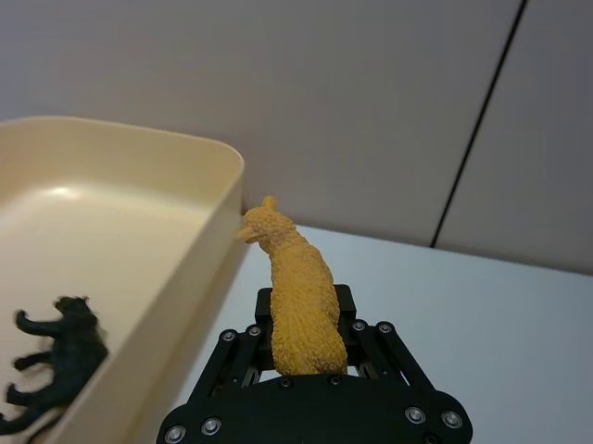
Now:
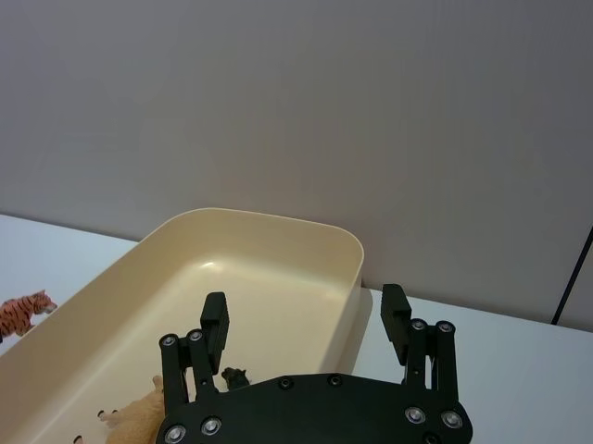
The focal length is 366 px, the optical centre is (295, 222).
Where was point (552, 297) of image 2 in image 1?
[430, 218]
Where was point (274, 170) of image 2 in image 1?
[138, 64]
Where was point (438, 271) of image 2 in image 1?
[323, 193]
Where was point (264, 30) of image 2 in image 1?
out of view
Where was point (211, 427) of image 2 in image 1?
on the gripper
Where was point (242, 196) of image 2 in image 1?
[99, 100]
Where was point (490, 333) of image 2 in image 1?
[372, 256]
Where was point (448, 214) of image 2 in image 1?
[334, 123]
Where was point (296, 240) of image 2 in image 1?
[167, 157]
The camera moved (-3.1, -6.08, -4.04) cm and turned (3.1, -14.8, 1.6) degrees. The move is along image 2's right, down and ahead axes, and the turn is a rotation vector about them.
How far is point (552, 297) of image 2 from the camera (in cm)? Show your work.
Same point in image 1: (430, 218)
Lens distortion: small
Corrected for the turn = (430, 218) rotated by (-3.1, 14.8, -1.6) degrees = (552, 233)
Disparity in y = 233 - 297 = -64 px
Pixels from centre = 233 - 222 = 11 px
Depth = (focal length × move down - pixels from centre × move ahead) / disparity = (366 × (-6.08) - 11 × (-4.04)) / (-64) = (-2225.28 - (-44.44)) / (-64) = -2180.84 / (-64) = 34.1 cm
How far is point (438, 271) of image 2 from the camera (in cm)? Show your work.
Same point in image 1: (323, 193)
Lens distortion: small
Corrected for the turn = (323, 193) rotated by (-3.1, 14.8, -1.6) degrees = (421, 210)
Disparity in y = 210 - 271 = -61 px
Pixels from centre = 210 - 222 = -12 px
Depth = (focal length × move down - pixels from centre × move ahead) / disparity = (366 × (-6.08) - (-12) × (-4.04)) / (-61) = (-2225.28 - 48.48) / (-61) = -2273.76 / (-61) = 37.3 cm
